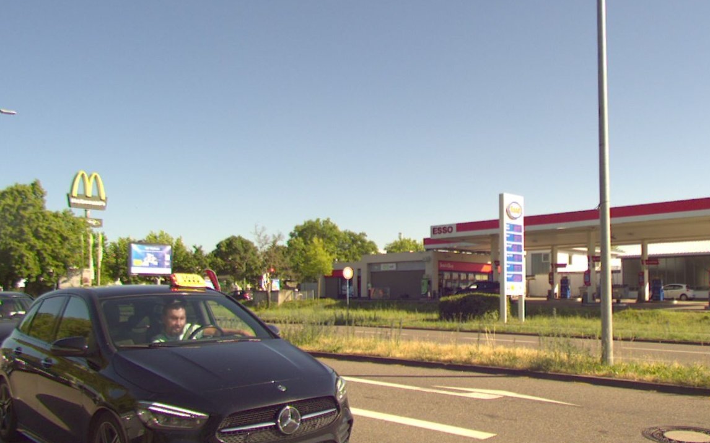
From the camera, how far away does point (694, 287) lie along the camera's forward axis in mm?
52461

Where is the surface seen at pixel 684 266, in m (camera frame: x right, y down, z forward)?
(30.06, 3.88, 52.95)

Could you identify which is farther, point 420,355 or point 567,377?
point 420,355

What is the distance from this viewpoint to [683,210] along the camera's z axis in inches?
1250

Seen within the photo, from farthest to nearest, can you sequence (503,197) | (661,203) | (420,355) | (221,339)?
(661,203) > (503,197) > (420,355) > (221,339)

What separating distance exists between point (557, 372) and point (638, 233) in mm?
35602

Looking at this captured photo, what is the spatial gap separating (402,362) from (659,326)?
19.2 metres

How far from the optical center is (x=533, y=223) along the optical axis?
3894 cm

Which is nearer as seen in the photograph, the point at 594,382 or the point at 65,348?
the point at 65,348

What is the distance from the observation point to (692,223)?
112ft

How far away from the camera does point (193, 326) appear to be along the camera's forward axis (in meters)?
6.50

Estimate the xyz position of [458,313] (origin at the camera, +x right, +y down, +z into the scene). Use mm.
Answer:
(5516, 4721, 32006)

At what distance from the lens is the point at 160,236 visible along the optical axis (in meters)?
74.8

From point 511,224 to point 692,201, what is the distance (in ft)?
33.3

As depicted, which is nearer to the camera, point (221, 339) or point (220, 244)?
point (221, 339)

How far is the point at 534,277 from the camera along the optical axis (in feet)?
213

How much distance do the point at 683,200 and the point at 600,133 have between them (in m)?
26.1

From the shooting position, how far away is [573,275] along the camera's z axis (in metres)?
61.4

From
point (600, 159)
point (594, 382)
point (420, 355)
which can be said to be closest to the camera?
point (594, 382)

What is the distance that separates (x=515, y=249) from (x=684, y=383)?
23513 mm

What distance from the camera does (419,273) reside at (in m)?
55.7

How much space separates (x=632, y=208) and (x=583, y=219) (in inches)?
121

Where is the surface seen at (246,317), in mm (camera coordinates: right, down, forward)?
(-1001, 879, 5940)
